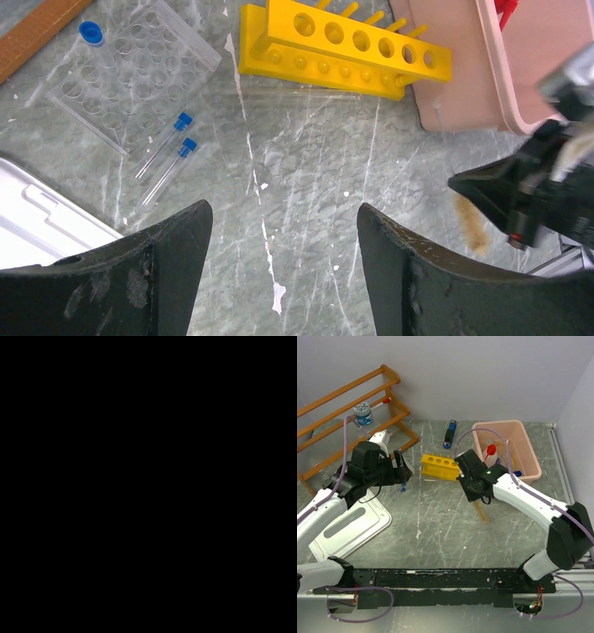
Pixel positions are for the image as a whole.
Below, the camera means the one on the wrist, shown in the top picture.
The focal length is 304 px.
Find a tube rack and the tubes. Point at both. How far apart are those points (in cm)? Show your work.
Tube rack: pixel (343, 45), depth ≈ 29.2 cm
Tubes: pixel (160, 149), depth ≈ 30.5 cm
Gap across the image ≈ 20.9 cm
Depth gap = 30.5 − 29.2 = 1.3 cm
Distance = √(gap across the image² + depth gap²) = √(20.9² + 1.3²) = 20.9 cm
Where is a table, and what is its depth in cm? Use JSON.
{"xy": [294, 182], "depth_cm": 36.6}
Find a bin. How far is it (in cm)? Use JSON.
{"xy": [456, 78], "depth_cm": 36.1}
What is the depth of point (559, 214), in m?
0.218
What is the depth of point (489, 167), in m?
0.285
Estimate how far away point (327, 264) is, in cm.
38.1
